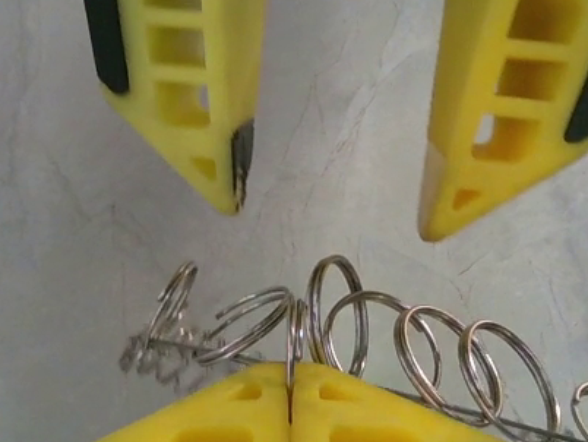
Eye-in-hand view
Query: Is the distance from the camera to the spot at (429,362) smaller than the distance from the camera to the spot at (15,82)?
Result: Yep.
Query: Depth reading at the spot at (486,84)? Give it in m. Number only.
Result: 0.098
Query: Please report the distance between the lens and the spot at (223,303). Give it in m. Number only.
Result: 0.309
